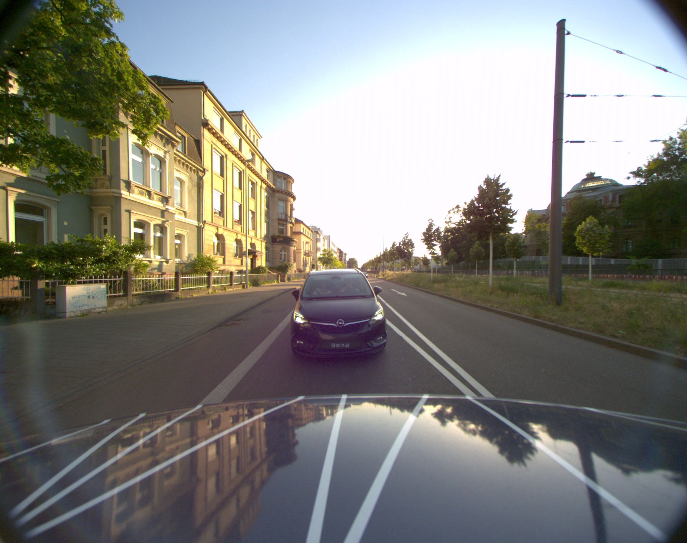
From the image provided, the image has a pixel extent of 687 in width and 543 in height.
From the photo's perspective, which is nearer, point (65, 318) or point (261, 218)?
point (65, 318)

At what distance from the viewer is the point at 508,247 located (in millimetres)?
31735

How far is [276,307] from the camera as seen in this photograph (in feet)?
37.8

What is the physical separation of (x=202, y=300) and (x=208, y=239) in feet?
32.1

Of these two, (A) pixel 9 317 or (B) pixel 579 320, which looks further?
(A) pixel 9 317

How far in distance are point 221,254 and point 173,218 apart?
8273 mm

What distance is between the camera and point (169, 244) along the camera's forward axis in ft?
47.7

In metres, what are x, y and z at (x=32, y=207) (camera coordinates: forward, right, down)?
(9.45, -12.25, -2.61)

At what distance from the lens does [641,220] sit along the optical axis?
54.4 meters

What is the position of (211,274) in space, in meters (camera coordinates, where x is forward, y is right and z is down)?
(15.38, -8.48, 0.01)

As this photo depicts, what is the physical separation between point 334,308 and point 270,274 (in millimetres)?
24397

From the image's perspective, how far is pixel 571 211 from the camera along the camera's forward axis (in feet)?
170

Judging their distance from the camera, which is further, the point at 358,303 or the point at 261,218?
the point at 261,218

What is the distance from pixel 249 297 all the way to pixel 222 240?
36.8 feet

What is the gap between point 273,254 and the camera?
3571 centimetres

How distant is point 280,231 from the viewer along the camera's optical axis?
138 ft

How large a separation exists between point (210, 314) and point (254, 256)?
72.9 feet

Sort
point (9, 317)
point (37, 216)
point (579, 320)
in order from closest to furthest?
point (579, 320) < point (9, 317) < point (37, 216)

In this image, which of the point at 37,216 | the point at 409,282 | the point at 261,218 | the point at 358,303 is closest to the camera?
the point at 358,303

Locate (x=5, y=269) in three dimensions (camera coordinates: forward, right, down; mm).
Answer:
(6518, -9159, -123)

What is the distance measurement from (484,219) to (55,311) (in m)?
16.7

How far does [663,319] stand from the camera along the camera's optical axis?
5.79 m

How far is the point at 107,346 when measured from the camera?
534 cm
